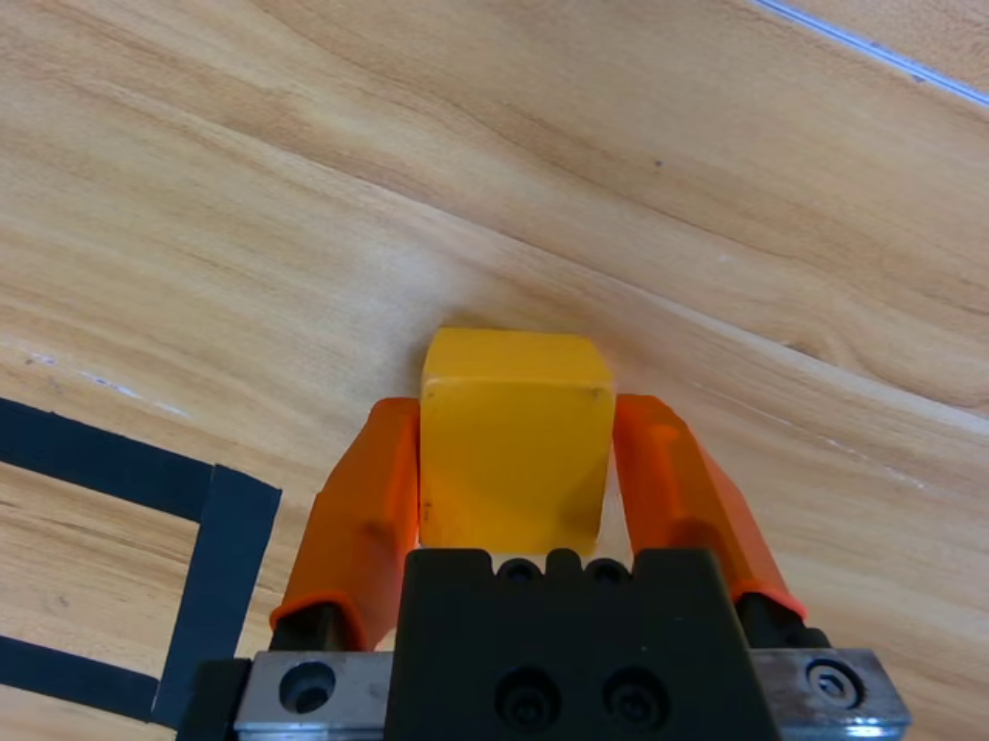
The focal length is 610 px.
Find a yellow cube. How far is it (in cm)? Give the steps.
Position in the image: (516, 402)
Endpoints: (421, 437), (609, 446)
Size in the image = √((609 - 421)² + (446 - 437)²) = 188 px
Real size ≈ 4.0 cm
Distance = focal length × real size / size in the image = 610 × 4.0 / 188 = 13.0 cm
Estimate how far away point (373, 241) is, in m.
0.15
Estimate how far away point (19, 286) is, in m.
0.15
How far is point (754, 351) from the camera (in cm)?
15.5
